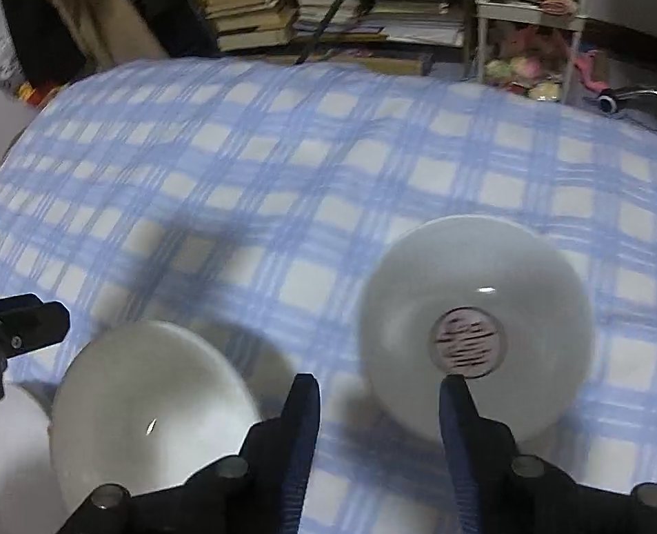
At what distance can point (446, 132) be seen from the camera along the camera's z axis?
0.309 meters

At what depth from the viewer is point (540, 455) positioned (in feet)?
0.612

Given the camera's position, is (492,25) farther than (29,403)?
Yes

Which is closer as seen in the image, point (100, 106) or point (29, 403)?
point (29, 403)

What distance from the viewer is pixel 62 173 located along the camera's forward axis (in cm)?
40.5

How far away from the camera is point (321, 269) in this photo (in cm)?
27.0

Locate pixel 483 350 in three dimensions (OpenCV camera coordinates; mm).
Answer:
(84, 46, 219)

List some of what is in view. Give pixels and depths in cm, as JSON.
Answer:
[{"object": "plain white plate", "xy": [152, 414], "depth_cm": 21.2}, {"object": "white bowl", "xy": [478, 323], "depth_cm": 22.6}]

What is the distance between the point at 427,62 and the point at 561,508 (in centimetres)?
107.0

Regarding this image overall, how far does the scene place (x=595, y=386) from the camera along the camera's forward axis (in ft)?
0.625

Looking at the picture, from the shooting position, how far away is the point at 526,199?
0.875 feet

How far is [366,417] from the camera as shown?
224 millimetres

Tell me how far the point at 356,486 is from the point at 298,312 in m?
0.109

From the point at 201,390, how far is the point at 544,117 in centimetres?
32.2

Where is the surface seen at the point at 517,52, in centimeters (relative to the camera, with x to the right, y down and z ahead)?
(41.0, -48.8, 80.1)

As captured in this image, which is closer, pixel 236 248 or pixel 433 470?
pixel 433 470

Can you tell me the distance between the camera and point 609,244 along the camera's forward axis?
0.751 feet

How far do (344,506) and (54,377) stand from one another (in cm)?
24.6
